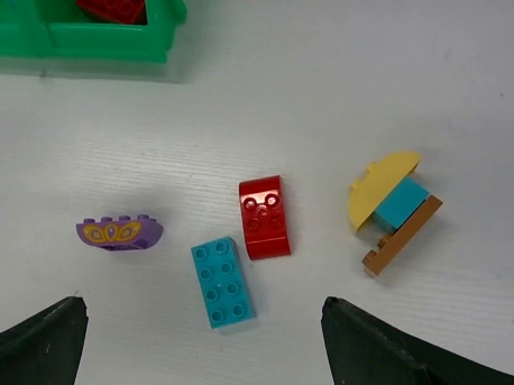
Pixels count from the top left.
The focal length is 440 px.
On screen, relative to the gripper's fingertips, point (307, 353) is lower.
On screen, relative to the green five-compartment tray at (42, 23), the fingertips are lower.
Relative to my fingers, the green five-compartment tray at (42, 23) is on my left.
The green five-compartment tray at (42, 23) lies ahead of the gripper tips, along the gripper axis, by 12 inches.
